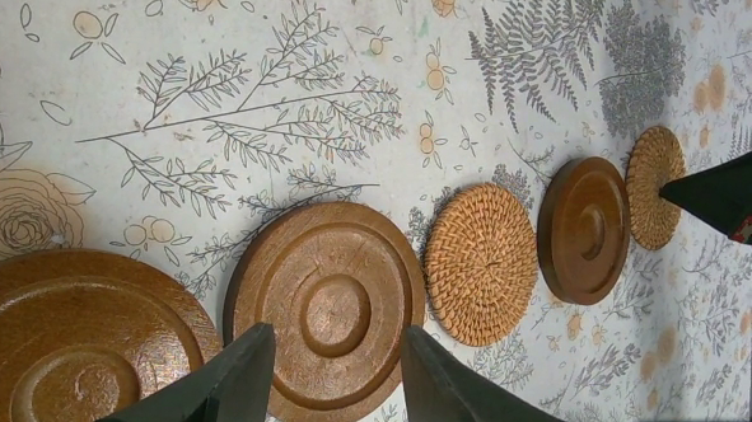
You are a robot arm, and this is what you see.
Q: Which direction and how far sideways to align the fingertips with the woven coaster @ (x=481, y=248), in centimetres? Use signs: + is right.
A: +8.4
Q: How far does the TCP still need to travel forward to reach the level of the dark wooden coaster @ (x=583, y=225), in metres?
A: 0.176
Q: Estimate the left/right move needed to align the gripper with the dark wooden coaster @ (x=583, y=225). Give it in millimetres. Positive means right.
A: +177
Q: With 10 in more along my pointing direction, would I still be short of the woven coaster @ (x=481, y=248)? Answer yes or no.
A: no
